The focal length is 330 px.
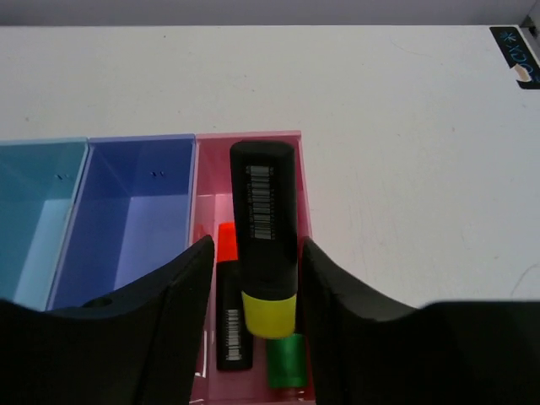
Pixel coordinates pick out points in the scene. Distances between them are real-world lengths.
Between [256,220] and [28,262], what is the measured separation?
0.232 meters

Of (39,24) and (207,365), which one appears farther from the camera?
(39,24)

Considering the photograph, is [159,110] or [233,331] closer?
[233,331]

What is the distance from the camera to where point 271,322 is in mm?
149

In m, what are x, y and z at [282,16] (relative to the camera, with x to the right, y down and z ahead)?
(0.016, -0.249, 0.426)

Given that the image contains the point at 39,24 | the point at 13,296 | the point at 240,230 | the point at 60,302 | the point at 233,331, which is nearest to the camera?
the point at 240,230

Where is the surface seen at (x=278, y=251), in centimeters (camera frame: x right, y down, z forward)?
(0.3, 1.7, 13.3)

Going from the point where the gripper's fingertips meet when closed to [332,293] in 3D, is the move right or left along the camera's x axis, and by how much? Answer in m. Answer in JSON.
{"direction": "right", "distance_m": 0.022}

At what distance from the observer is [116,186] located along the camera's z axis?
26.0 cm

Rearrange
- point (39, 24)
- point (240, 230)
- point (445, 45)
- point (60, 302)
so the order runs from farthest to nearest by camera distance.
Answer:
point (39, 24)
point (445, 45)
point (60, 302)
point (240, 230)

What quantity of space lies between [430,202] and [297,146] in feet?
0.460

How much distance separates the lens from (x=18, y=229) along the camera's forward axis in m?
0.253

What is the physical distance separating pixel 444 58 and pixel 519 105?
0.097 metres

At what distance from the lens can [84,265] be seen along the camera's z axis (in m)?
0.211

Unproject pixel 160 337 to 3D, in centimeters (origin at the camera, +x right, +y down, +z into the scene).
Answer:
(-2.7, 3.2, 8.1)

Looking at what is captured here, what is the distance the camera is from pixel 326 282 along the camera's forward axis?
0.306 feet

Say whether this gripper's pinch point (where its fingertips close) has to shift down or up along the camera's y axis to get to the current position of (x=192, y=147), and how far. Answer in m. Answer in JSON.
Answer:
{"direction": "up", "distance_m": 0.058}

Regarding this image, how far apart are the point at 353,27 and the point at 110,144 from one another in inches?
13.16

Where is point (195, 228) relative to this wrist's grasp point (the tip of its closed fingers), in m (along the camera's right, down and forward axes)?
(-0.040, -0.004, 0.055)

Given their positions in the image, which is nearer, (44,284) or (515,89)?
(44,284)

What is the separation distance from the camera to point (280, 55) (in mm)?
383

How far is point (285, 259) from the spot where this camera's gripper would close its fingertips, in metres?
0.020

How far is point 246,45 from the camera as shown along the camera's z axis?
0.393 m

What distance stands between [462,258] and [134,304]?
26.7cm

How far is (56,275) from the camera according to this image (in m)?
0.186

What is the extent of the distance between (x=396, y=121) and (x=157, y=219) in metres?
0.252

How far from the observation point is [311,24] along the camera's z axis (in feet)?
1.408
